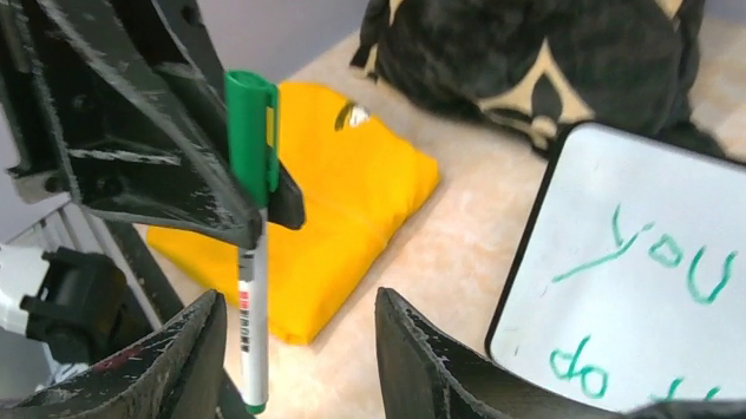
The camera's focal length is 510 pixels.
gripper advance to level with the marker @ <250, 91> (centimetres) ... 3.6
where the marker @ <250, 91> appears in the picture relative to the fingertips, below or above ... above
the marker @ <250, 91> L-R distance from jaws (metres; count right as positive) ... -0.013
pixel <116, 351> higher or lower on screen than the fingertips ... lower
